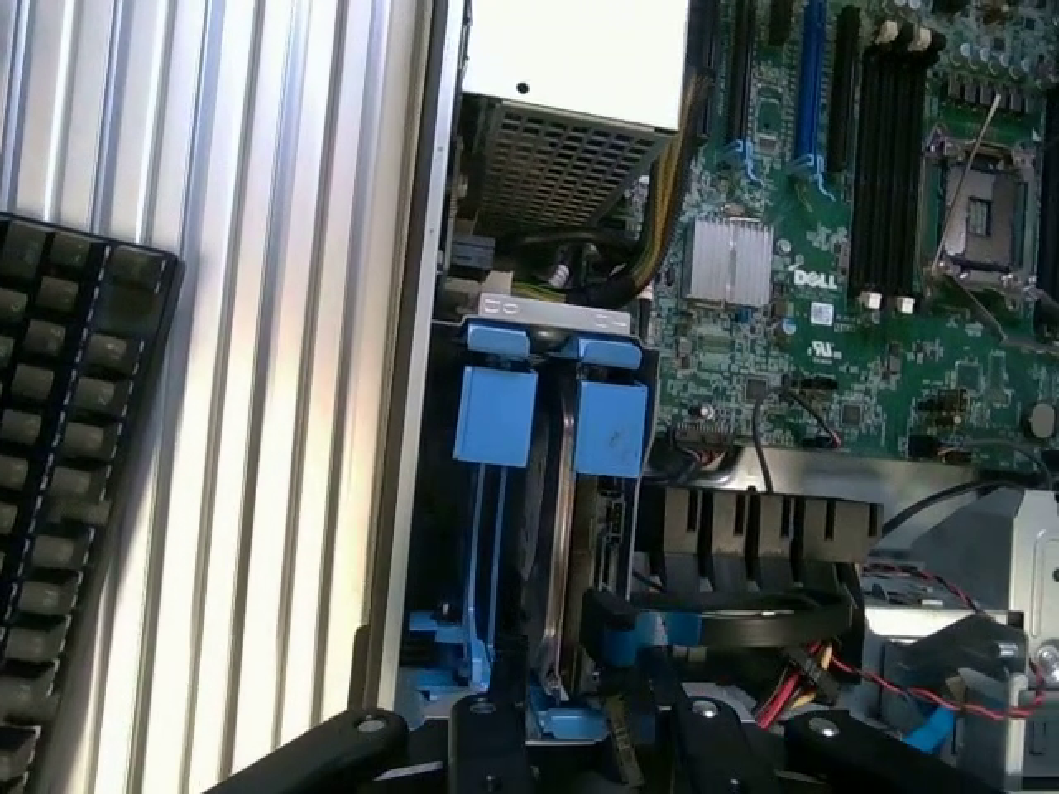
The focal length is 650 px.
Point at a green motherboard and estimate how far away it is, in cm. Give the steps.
Pixel: (917, 376)
Edge pixels: (852, 71), (852, 452)
Apparent span = 452 − 71 = 381 px
Actual span ≈ 20.7 cm
Distance from the camera = focal length × actual span / apparent span = 650 × 20.7 / 381 = 35.3 cm
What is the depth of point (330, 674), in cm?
32.5
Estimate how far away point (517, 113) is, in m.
0.177
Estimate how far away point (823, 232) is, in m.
0.348
